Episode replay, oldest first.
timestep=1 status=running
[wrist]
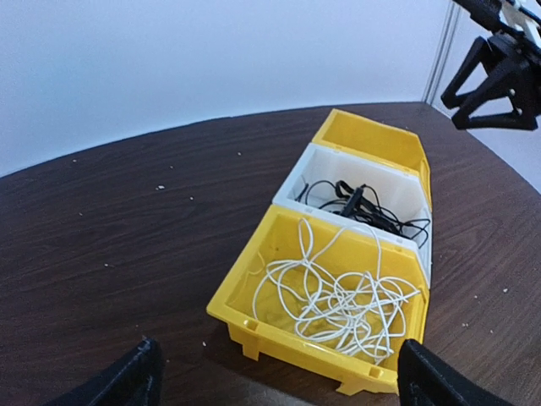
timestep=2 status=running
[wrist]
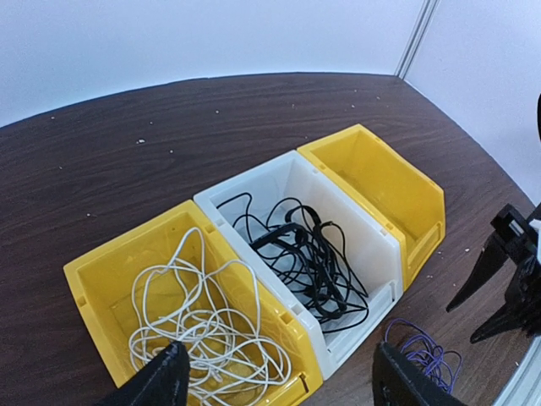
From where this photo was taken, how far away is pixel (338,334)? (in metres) 0.215 m
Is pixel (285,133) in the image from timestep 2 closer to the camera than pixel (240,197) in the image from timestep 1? no
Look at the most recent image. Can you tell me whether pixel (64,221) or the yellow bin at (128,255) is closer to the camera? the yellow bin at (128,255)
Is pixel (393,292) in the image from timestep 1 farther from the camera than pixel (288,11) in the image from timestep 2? no
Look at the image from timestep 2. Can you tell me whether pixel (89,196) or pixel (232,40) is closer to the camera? pixel (89,196)
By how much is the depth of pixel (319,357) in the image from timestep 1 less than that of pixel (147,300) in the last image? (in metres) 0.070 m
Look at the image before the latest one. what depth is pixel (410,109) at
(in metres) 0.671 m
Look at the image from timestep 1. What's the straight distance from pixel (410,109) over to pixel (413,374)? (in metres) 0.749 m
